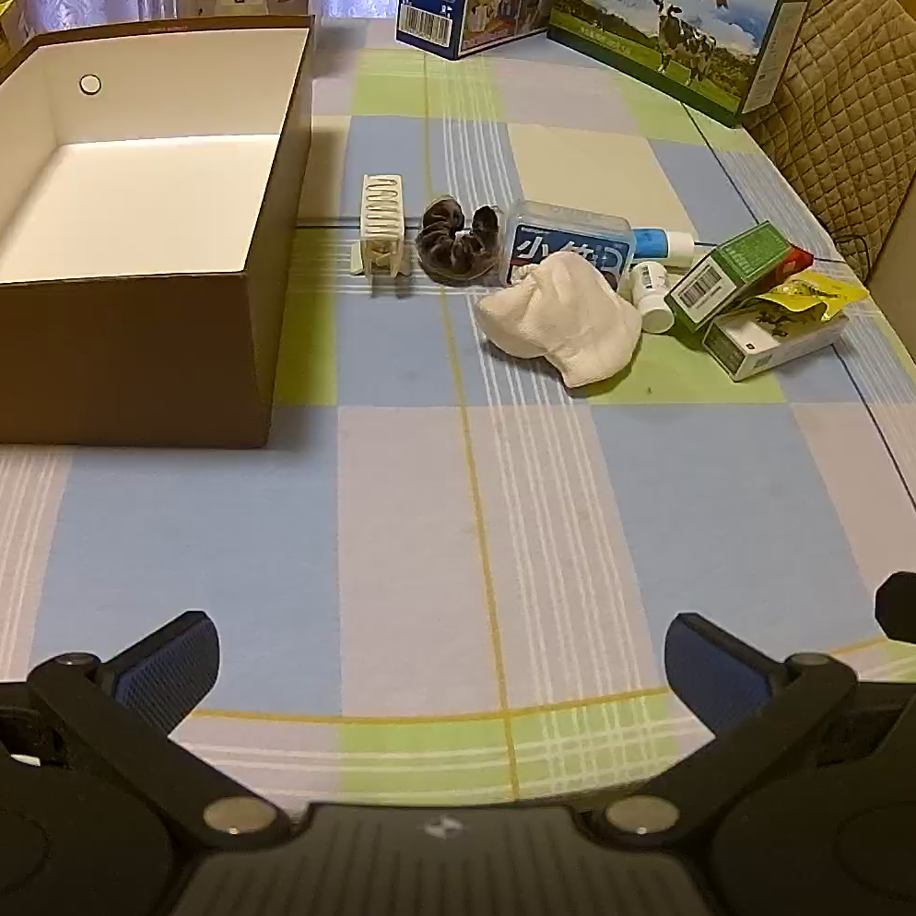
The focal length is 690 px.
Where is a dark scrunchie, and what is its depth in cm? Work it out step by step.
Location: (457, 243)
Endpoints: (418, 234), (499, 252)
Size in the image = sqrt((499 - 418)^2 + (252 - 234)^2) = 83 px
Real size: about 5.5 cm
Depth = focal length * real size / size in the image = 690 * 5.5 / 83 = 45.7 cm
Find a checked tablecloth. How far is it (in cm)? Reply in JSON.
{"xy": [369, 513], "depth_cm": 33.6}
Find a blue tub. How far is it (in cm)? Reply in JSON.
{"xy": [568, 241], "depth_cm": 41.9}
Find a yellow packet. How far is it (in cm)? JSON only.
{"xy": [812, 297], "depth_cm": 40.9}
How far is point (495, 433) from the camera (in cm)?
37.5
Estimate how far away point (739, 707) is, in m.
0.101
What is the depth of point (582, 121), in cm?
62.0
